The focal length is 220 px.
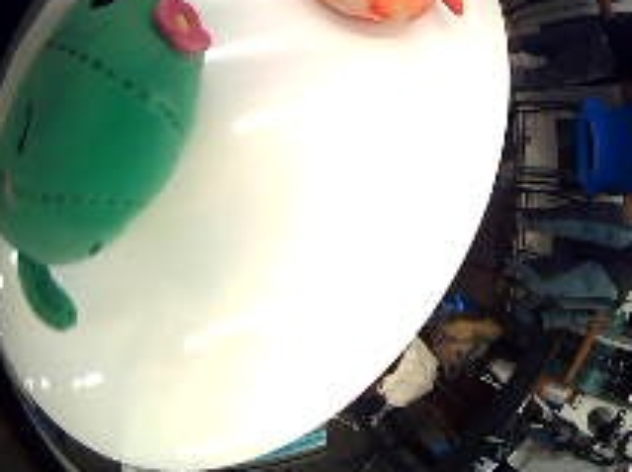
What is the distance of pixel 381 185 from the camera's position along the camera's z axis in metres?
0.158

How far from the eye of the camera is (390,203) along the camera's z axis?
16.5cm

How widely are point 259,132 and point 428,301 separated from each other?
217mm

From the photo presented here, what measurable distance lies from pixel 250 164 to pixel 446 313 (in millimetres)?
1064

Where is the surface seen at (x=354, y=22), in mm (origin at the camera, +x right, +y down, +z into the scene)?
(17, -157, 117)

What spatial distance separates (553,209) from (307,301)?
1336 mm

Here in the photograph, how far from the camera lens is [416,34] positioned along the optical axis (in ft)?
0.431

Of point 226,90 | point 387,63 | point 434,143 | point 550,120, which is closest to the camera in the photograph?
point 226,90

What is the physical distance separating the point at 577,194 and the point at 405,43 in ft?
4.922

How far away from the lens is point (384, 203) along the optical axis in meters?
0.163

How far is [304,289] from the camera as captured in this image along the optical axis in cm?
15.8

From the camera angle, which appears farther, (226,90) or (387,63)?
(387,63)

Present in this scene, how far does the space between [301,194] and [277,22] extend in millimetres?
117

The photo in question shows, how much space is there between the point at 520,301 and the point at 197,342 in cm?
147.0

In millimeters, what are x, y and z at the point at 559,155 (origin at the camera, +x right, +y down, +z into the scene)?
(2179, -699, 1106)

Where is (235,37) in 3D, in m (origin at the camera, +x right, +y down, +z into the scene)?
(-0.059, -0.116, 0.103)

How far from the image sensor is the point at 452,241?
0.658ft

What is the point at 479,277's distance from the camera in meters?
1.412

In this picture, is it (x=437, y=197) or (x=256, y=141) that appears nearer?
(x=256, y=141)

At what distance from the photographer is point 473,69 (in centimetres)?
15.8

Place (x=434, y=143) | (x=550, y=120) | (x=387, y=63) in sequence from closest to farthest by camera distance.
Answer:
(x=387, y=63)
(x=434, y=143)
(x=550, y=120)

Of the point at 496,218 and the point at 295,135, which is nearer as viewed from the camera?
the point at 295,135

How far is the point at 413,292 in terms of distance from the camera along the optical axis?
7.74 inches
